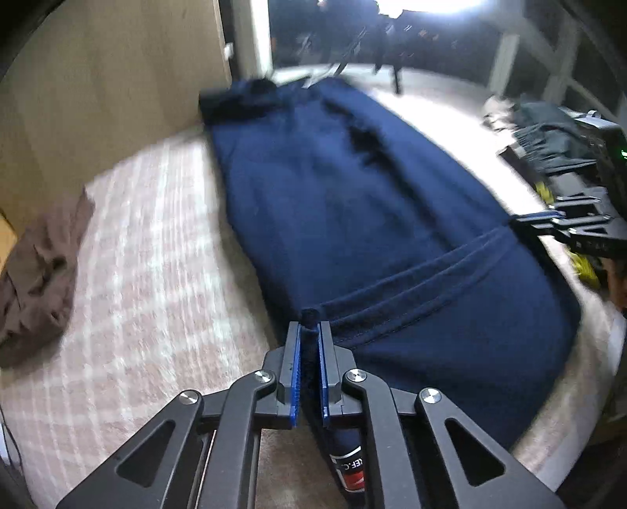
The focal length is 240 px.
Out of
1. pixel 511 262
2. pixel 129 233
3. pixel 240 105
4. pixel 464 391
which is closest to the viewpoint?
pixel 464 391

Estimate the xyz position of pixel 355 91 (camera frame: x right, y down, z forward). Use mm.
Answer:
(61, -242, 271)

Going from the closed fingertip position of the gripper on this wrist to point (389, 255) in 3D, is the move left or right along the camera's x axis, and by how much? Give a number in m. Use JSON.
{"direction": "right", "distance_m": 0.045}

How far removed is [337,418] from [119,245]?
21.8 centimetres

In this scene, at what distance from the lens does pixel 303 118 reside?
0.746ft

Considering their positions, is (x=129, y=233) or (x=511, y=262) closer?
(x=511, y=262)

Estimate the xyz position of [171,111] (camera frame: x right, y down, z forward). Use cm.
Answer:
(-21.8, -23.6, 27.1)

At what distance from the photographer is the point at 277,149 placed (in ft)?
0.64

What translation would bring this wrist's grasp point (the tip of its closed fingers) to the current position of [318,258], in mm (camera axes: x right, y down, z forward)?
(4, -37, 4)

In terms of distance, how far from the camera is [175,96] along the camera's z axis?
0.845 ft

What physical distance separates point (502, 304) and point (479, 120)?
366mm

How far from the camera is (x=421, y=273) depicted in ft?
0.41

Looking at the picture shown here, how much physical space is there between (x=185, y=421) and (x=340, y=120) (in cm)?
26.5

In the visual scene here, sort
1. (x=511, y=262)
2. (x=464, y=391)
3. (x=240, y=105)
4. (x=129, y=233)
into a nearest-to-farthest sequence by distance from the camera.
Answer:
(x=464, y=391) < (x=511, y=262) < (x=129, y=233) < (x=240, y=105)

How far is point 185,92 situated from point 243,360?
376 millimetres

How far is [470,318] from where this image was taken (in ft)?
0.37

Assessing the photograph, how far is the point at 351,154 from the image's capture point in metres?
0.19

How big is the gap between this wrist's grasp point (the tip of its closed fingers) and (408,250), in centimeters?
7.1

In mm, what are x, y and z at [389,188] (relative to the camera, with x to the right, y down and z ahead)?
(56, -54, 162)

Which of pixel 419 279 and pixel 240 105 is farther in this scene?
pixel 240 105

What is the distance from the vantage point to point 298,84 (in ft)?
0.93

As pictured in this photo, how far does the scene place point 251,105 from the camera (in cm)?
23.8

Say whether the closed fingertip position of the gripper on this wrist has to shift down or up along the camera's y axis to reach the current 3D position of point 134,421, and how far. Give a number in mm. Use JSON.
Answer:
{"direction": "down", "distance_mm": 66}

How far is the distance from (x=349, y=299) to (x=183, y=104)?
0.37 m

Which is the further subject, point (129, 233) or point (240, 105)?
point (240, 105)

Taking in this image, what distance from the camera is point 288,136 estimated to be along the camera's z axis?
206 millimetres

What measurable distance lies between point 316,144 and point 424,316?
16.6 cm
